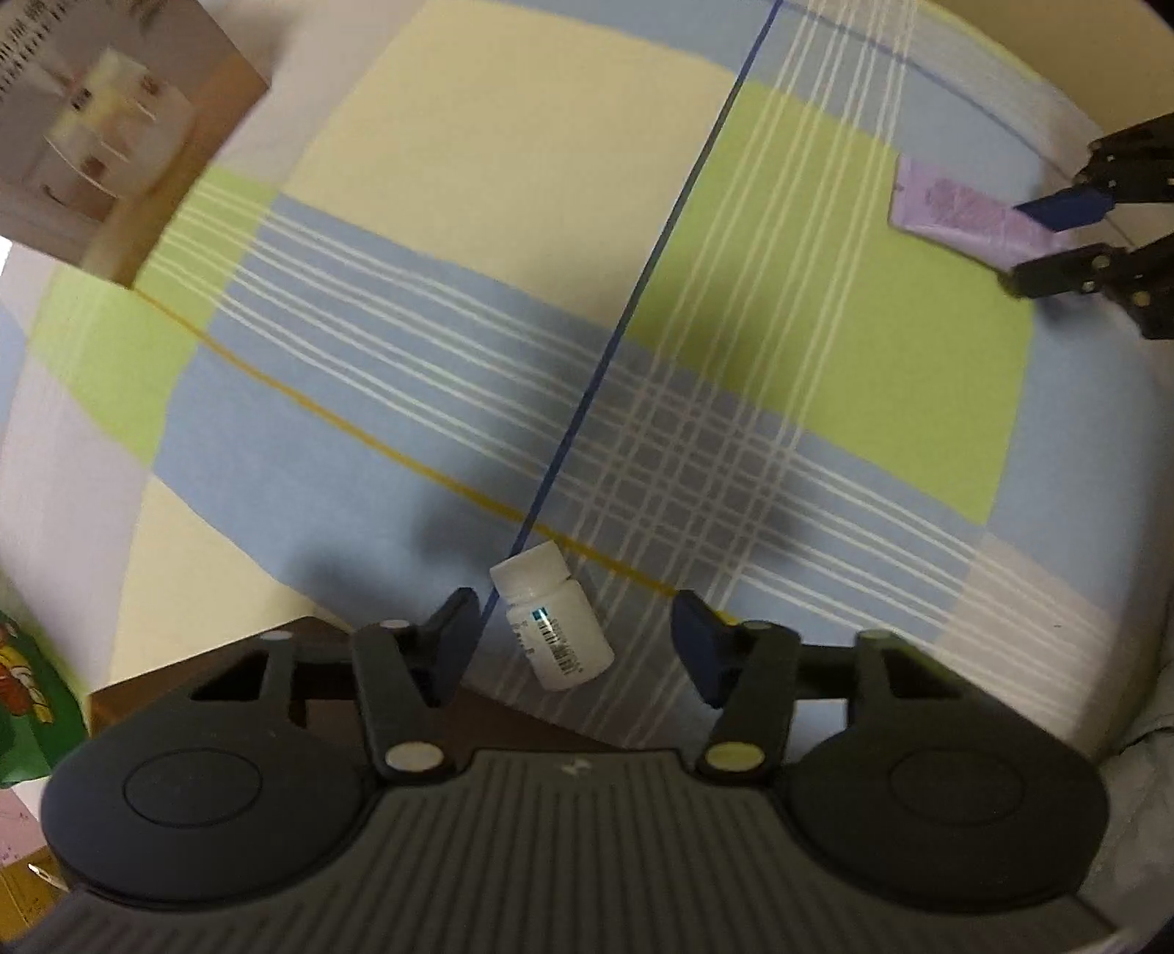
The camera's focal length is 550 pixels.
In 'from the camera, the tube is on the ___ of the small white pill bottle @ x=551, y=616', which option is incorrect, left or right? Left.
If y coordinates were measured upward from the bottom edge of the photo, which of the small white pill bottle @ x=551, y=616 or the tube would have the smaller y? The small white pill bottle.
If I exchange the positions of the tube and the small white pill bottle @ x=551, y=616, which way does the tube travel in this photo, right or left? Left.
